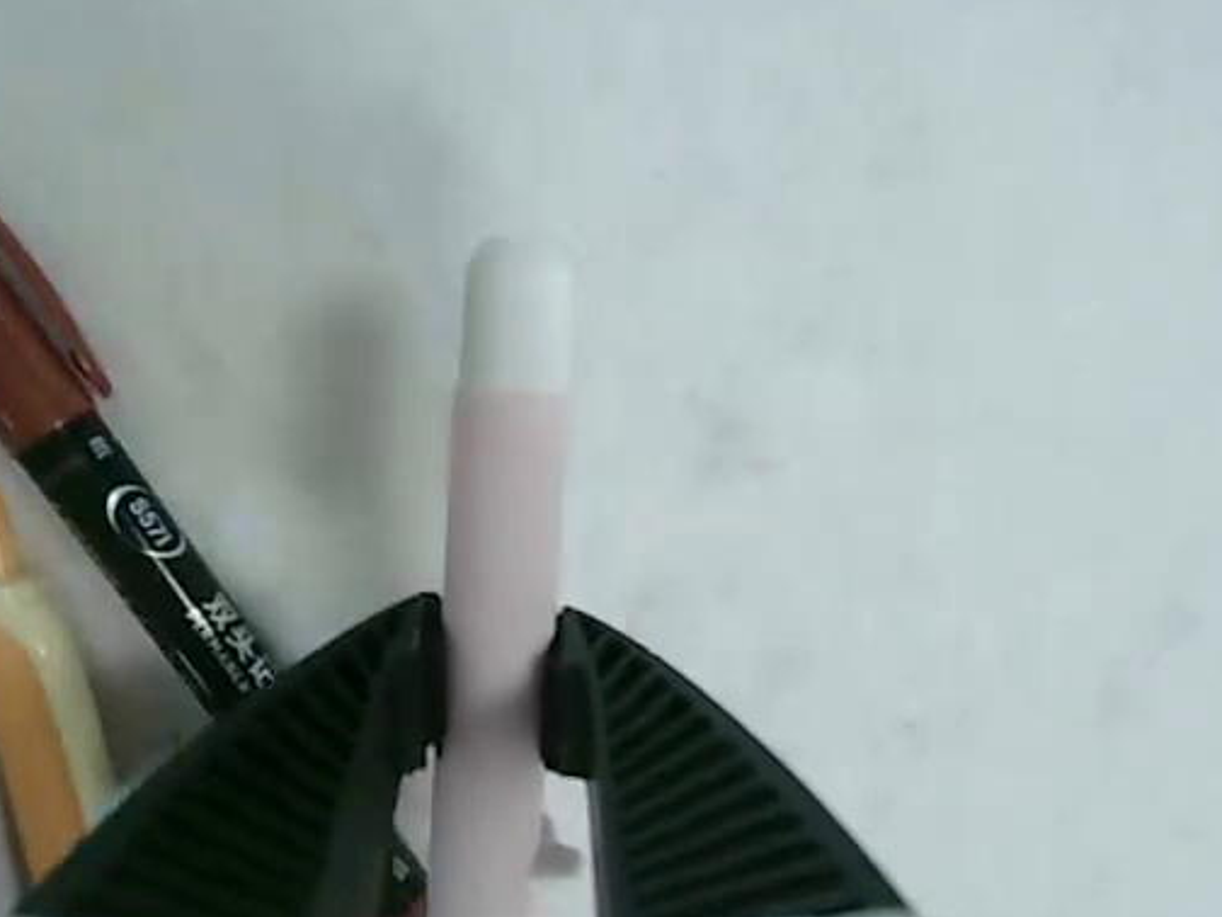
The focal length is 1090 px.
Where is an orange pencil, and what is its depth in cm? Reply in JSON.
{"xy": [23, 663], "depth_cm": 14.0}
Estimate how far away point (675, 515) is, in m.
0.15
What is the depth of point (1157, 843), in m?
0.16
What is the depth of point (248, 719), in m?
0.11
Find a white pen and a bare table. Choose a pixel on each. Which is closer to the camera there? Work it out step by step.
White pen: at (512, 430), depth ≈ 12.2 cm
Bare table: at (944, 238), depth ≈ 14.5 cm
Compare the depths: 12.2 < 14.5
Closer to the camera: white pen
